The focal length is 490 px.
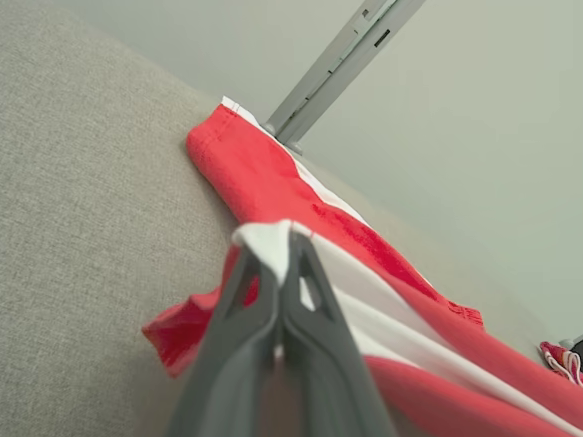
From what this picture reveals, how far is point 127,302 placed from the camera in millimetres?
244

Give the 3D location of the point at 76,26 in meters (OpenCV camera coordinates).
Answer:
(-0.184, -0.166, 0.406)

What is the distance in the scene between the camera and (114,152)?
0.311 meters

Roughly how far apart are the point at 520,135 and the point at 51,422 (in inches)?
39.37

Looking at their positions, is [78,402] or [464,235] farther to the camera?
[464,235]

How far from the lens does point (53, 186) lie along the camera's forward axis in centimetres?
25.9

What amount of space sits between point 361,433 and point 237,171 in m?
0.315

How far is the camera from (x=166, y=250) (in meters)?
0.284

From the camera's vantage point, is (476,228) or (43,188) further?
(476,228)

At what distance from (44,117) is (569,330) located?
57.15 inches

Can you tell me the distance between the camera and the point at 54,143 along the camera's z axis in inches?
11.10

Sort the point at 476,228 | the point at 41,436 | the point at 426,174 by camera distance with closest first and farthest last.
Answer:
the point at 41,436 → the point at 426,174 → the point at 476,228

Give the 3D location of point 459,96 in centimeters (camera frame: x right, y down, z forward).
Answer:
(31.2, -22.8, 92.4)

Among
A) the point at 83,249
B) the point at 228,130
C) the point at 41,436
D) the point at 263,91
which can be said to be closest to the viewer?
the point at 41,436

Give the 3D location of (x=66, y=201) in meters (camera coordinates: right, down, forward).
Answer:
(-0.123, -0.010, 0.259)

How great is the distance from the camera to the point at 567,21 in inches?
33.78

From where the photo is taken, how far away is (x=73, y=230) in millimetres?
249

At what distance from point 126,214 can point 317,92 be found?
67.1cm

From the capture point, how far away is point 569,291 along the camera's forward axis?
127.3cm

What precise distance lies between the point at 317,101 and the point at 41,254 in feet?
2.418

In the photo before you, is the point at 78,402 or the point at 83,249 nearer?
the point at 78,402

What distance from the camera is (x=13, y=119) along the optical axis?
0.898ft

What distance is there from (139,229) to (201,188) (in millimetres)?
79
